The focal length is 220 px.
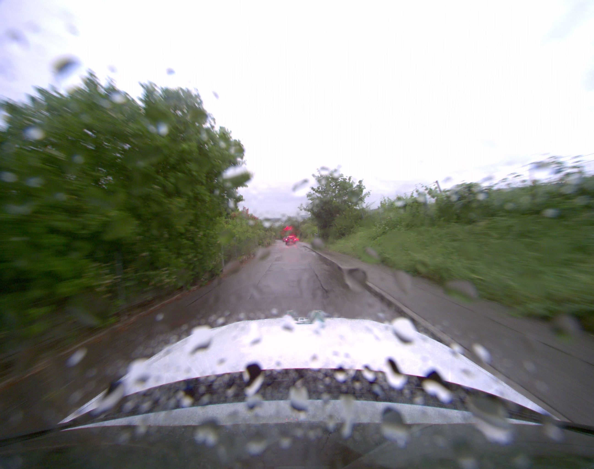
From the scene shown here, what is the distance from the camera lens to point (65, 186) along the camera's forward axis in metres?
2.83

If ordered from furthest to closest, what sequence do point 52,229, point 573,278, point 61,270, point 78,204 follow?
point 573,278 → point 78,204 → point 61,270 → point 52,229

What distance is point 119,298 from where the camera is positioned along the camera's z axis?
390cm

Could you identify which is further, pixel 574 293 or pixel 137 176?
pixel 137 176

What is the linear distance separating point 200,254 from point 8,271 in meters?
3.68

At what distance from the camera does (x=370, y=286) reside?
591 cm

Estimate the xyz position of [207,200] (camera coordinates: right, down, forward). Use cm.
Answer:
(-204, -71, 484)

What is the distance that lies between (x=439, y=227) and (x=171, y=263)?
9020 mm

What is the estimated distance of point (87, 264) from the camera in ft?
9.50

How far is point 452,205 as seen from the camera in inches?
322

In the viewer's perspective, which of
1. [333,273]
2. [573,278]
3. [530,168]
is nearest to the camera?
[573,278]

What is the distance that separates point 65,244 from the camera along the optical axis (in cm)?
268

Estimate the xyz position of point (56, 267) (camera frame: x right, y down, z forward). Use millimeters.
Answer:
(-2791, 390, 2539)

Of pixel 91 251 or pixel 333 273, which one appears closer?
pixel 91 251

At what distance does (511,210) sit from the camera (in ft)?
20.5

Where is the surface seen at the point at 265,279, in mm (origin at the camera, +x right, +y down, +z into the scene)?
(-1195, 1536, 7512)

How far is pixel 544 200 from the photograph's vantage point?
16.4 ft

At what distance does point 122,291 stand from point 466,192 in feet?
32.0

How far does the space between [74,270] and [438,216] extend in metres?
11.0

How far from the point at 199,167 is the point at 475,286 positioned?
6155mm

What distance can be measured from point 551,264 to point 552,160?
269 centimetres

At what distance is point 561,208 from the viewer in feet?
15.3

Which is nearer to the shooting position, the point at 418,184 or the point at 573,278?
the point at 573,278
